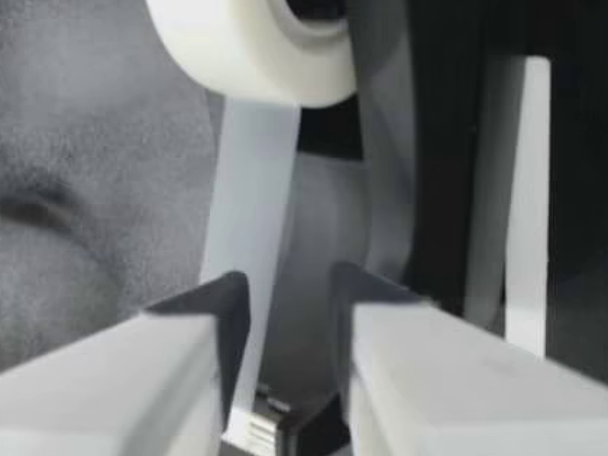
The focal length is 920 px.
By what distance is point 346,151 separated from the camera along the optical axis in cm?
18.3

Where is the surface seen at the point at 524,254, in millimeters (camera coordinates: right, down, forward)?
(46, 5, 194)

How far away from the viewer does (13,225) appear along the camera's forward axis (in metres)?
0.33

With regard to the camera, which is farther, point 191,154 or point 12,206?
point 12,206

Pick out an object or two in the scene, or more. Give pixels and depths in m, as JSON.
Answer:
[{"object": "tape strip", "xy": [259, 236], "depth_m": 0.173}, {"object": "roll", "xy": [235, 6], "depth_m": 0.146}]

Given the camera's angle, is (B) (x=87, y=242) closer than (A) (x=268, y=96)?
No

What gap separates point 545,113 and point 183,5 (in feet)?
0.24

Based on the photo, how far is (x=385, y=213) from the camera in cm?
17.0

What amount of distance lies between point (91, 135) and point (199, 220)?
0.05 metres

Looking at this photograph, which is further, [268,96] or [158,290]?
[158,290]

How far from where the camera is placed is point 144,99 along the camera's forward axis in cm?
25.9

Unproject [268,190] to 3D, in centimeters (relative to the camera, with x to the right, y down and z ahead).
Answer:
(-0.7, -0.7, 17.1)

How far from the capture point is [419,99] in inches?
6.27

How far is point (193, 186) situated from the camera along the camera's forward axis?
10.08 inches

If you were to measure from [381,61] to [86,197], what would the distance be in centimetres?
16.0

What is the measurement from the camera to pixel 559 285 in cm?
19.0

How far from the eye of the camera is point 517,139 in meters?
0.19

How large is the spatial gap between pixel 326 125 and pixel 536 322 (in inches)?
2.42
